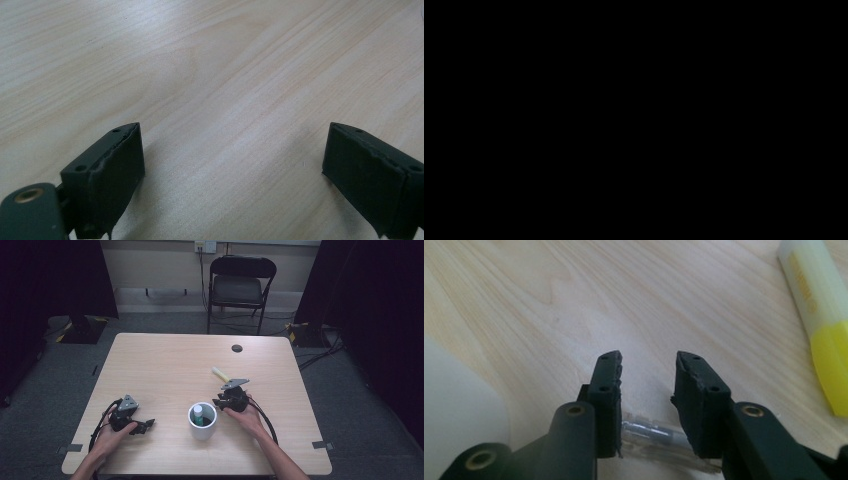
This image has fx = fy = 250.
1. Straight-line distance, the spot at pixel <677, 268> to the pale cap at <825, 318>? Roughly is fine. Answer in a sentence.
The estimated distance from the pale cap at <825, 318> to the spot at pixel <677, 268> is 9 cm.
2. The spot at pixel <551, 290> vs the pale cap at <825, 318>: is the first one nearer the camera?
No.
3. How far apart are the spot at pixel <502, 434> and the spot at pixel <551, 290> in real space, point to point? Roughly is fine. Answer in a sentence.
Taking depth into account, the spot at pixel <502, 434> and the spot at pixel <551, 290> are 10 cm apart.
4. Tell me how far into the scene the spot at pixel <677, 268> sits, measured from the camera. Roughly is fine. Answer in a sentence.
The spot at pixel <677, 268> is at a depth of 17 cm.
5. How much extra depth does the spot at pixel <460, 296> have over the spot at pixel <502, 434>? Roughly is fine. Answer in a sentence.
In this image, the spot at pixel <460, 296> is behind the spot at pixel <502, 434> by roughly 5 cm.
6. What's the distance to the spot at pixel <837, 316> from the camera position? Roughly is fine. Answer in a sentence.
The distance between the camera and the spot at pixel <837, 316> comes out to 12 cm.
7. How far away from the viewer does the spot at pixel <619, 270> sit? Roughly is fine. Answer in a sentence.
The distance between the camera and the spot at pixel <619, 270> comes out to 17 cm.
8. Compute the depth of the spot at pixel <518, 284> in camera coordinates. Roughly is fine. Answer in a sentence.
The spot at pixel <518, 284> appears at a camera distance of 16 cm.
